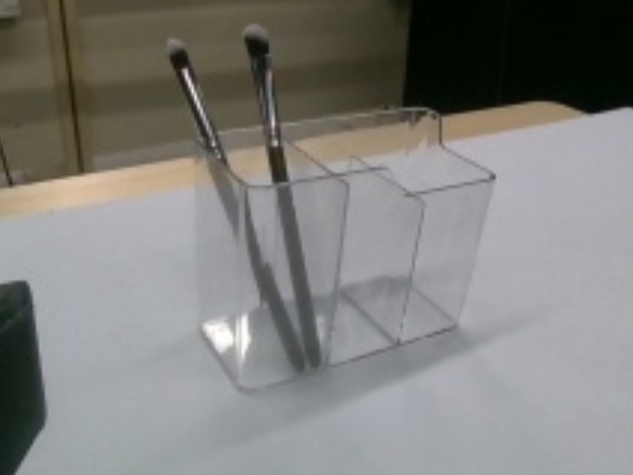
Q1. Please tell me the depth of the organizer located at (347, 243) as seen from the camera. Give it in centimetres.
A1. 26.9

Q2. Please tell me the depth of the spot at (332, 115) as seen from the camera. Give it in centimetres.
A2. 193.8

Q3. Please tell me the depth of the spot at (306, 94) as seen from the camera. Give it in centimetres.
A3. 184.8

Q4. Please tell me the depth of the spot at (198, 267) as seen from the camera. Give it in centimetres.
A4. 30.1

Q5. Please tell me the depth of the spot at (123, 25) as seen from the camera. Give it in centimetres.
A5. 146.7

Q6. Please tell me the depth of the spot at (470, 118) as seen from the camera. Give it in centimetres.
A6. 71.7

